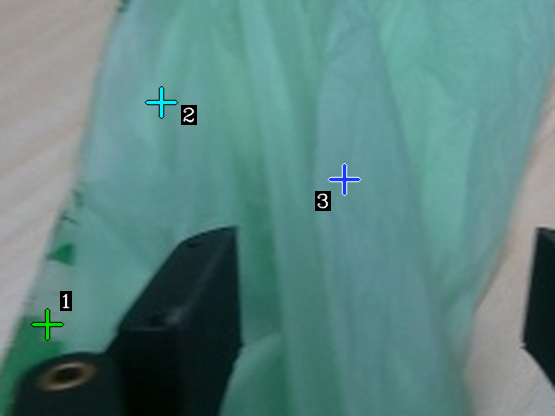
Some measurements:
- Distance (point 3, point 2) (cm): 5
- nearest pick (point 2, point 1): point 1
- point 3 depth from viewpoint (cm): 14
